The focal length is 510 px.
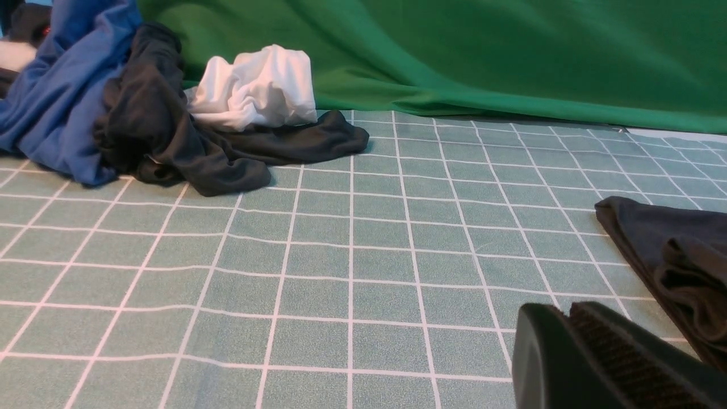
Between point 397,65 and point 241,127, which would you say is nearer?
point 241,127

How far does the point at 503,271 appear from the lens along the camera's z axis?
392 millimetres

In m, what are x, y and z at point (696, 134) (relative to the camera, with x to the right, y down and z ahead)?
(0.421, -0.097, 0.657)

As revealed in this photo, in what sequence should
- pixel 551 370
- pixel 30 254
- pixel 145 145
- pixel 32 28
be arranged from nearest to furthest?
1. pixel 551 370
2. pixel 30 254
3. pixel 145 145
4. pixel 32 28

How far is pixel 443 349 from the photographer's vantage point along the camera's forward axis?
0.32 meters

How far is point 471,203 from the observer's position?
473mm

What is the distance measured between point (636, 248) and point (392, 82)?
34.7 centimetres

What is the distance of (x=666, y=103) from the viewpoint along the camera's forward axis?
0.66 metres

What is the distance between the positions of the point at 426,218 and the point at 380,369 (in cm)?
17.3

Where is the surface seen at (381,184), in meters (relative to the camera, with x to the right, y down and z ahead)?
(0.016, -0.025, 0.490)

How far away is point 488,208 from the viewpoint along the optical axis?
467 millimetres

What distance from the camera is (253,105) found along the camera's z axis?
48.9 cm

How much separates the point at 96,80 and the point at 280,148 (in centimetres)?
18.0

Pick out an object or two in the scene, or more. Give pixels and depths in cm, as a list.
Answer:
- blue cloth (51, 97): 46.5 cm

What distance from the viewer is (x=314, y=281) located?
0.37m

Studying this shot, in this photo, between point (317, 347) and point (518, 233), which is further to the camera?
point (518, 233)

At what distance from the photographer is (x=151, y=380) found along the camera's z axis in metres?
0.29

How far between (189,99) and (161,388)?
30.1 cm
